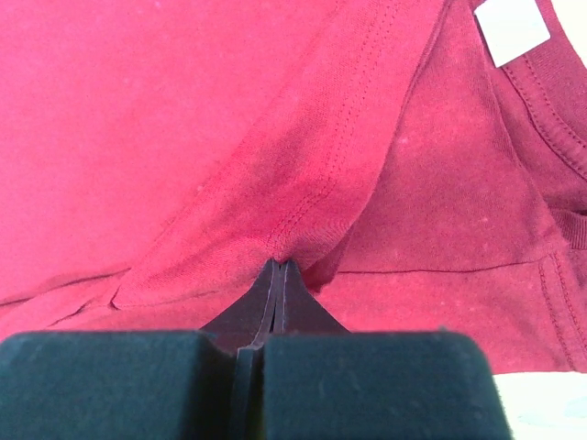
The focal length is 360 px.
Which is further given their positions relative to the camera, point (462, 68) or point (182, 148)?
point (182, 148)

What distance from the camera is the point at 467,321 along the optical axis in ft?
0.598

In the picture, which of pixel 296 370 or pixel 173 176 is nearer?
pixel 296 370

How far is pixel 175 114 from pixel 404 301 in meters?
0.149

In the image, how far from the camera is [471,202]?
169mm

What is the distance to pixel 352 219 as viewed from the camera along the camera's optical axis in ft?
0.549

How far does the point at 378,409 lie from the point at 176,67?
7.12 inches

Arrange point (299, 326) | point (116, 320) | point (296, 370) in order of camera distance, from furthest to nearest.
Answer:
1. point (116, 320)
2. point (299, 326)
3. point (296, 370)

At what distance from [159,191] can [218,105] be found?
54 mm

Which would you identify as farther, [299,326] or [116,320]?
[116,320]

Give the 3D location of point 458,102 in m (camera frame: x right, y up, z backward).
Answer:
(0.073, 0.054, -0.161)

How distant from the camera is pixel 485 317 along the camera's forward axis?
180 mm

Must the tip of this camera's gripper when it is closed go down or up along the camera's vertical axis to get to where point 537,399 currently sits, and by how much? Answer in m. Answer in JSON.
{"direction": "down", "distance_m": 0.076}

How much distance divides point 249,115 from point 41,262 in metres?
0.149

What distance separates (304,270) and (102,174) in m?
0.118

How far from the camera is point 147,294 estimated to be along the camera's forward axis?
0.188m

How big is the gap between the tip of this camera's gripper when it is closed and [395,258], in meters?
0.066

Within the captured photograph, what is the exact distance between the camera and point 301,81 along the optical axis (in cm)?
16.3

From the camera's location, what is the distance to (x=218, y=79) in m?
0.171

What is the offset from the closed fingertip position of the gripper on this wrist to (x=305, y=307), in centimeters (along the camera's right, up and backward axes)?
(0.9, -0.3, 5.5)

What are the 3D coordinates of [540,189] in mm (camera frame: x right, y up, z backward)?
(112, 15, -163)

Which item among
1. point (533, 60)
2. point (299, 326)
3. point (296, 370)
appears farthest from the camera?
point (533, 60)

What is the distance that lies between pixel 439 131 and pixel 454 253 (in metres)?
0.060

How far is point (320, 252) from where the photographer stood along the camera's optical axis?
0.164m

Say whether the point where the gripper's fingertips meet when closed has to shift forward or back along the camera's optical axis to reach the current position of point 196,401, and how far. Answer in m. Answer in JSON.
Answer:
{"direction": "back", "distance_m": 0.112}

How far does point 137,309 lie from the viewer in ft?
0.662

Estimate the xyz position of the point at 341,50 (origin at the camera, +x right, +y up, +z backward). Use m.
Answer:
(0.020, 0.076, -0.158)
